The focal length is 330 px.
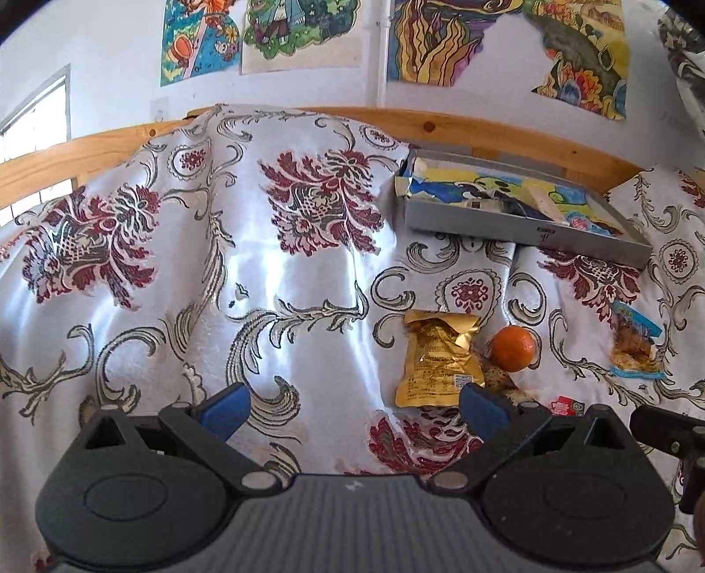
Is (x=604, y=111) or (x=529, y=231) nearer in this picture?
(x=529, y=231)

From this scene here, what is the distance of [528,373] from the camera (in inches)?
10.22

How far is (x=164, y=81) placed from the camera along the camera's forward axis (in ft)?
1.86

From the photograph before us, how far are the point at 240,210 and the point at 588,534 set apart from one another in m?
0.30

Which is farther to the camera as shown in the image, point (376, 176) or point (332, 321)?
point (376, 176)

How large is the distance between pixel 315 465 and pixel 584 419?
0.14m

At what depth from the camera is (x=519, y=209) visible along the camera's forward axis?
13.69 inches

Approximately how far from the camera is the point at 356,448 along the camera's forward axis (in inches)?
7.31

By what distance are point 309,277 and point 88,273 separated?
0.622 ft

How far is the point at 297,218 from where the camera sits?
0.32 meters

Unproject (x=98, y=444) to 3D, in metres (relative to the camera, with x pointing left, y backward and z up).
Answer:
(0.071, -0.063, -0.038)

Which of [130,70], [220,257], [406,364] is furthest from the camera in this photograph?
[130,70]

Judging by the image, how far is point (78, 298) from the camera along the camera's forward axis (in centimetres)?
16.4

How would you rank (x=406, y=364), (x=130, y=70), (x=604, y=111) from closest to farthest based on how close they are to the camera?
(x=406, y=364) → (x=604, y=111) → (x=130, y=70)

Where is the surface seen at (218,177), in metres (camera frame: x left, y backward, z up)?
(0.138, -0.288, 0.129)

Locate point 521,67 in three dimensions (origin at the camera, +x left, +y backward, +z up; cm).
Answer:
(-32.7, -45.9, 47.5)

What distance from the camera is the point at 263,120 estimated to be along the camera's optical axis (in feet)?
1.28

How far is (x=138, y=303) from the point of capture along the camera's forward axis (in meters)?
0.22

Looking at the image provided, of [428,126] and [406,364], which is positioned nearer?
[406,364]

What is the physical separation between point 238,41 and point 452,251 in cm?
64.8

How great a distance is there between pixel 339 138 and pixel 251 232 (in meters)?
0.23

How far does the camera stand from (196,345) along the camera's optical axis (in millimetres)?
184

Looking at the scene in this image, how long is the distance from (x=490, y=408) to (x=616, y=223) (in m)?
0.50
